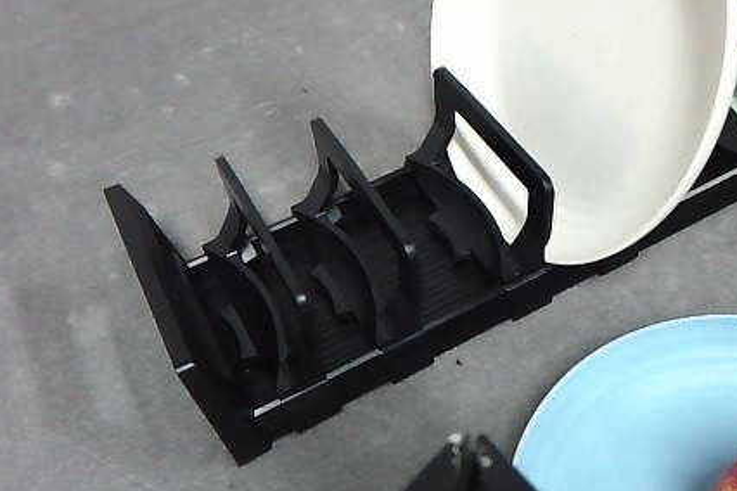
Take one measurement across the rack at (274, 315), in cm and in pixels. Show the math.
Actual span ~ 13.1 cm
Edge pixels: (440, 69), (556, 293)
Span in the image = sqrt((556 - 440)**2 + (293 - 69)**2) = 252 px
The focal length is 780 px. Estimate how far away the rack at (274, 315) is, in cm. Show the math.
Distance from the camera = focal length * actual span / span in the image = 780 * 13.1 / 252 = 40.5 cm
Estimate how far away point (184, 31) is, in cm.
57.7
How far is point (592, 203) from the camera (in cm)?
37.9
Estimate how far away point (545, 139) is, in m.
0.40
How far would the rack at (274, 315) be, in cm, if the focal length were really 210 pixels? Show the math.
Distance from the camera = focal length * actual span / span in the image = 210 * 13.1 / 252 = 10.9 cm
